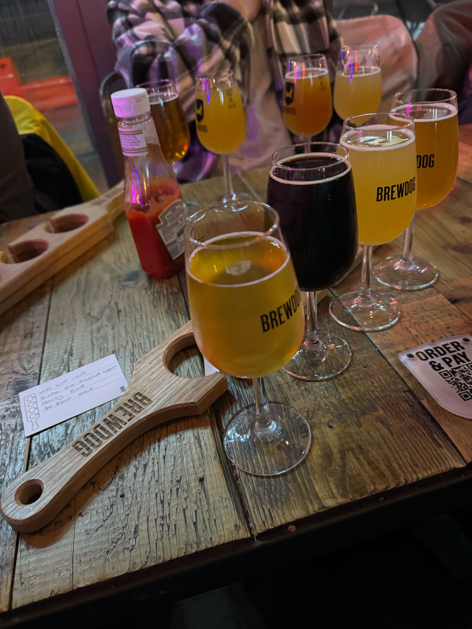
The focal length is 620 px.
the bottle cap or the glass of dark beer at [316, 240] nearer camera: The glass of dark beer
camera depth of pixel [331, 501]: 38.0 centimeters
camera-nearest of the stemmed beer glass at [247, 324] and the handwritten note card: The stemmed beer glass
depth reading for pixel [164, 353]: 48.6 centimeters
